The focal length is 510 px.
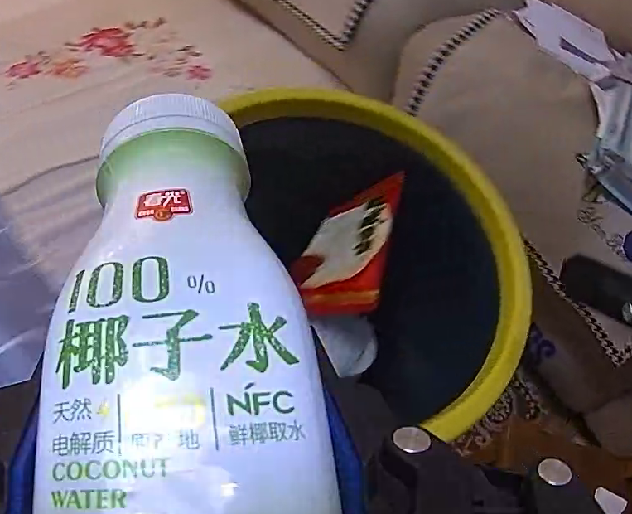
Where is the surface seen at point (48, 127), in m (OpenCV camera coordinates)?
(-0.507, -0.250, 0.861)

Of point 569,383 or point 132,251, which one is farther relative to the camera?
point 569,383

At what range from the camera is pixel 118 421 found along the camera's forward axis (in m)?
0.072

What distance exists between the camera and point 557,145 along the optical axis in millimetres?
761

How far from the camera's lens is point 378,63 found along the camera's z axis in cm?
96.0

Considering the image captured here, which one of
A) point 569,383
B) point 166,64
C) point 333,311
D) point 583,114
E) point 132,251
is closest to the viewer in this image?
point 132,251

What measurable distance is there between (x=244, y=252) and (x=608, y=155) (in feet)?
2.533

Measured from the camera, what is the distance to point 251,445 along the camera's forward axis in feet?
0.241

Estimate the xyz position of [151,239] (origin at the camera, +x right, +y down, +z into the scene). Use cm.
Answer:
(-3.1, -0.3, 9.4)

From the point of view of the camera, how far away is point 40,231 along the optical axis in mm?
737

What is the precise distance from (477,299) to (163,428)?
275mm

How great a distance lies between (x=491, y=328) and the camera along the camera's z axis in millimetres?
289

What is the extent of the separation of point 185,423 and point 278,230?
32.5 cm

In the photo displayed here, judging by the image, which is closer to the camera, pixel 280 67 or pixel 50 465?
pixel 50 465

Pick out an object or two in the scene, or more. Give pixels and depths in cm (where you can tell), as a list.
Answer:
- yellow-rimmed bin (509, 254): 29.7 cm
- coconut water bottle (182, 419)

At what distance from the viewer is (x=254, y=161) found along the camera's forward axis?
0.342 m

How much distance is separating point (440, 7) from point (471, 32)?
0.385ft

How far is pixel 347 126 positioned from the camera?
34.3 centimetres
